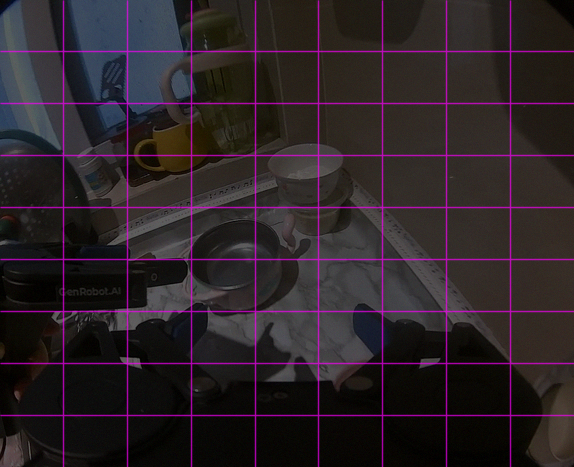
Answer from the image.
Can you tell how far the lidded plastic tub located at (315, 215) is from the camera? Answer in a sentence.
In this image, the depth of the lidded plastic tub located at (315, 215) is roughly 15.2 in.
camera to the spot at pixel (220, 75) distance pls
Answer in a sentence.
Seen from the camera, the spot at pixel (220, 75) lies at a depth of 13.2 in.
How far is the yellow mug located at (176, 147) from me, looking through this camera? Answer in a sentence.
The z-distance from the camera to the yellow mug located at (176, 147) is 15.1 in.
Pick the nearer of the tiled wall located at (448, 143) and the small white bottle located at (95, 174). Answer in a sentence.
In the comparison between the tiled wall located at (448, 143) and the small white bottle located at (95, 174), the closer to the camera is the tiled wall.
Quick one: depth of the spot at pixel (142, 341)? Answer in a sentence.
The picture puts the spot at pixel (142, 341) at a depth of 2.8 in.
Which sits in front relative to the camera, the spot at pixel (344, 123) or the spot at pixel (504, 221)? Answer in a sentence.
From the camera's viewpoint, the closer of the spot at pixel (344, 123) and the spot at pixel (504, 221) is the spot at pixel (504, 221).
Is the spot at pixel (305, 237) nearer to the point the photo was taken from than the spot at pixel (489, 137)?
No.
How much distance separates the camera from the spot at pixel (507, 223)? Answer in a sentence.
The spot at pixel (507, 223) is at a depth of 7.2 in.
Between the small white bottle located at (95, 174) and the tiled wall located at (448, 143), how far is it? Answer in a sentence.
The estimated distance from the small white bottle located at (95, 174) to the tiled wall located at (448, 143) is 20.8 in.
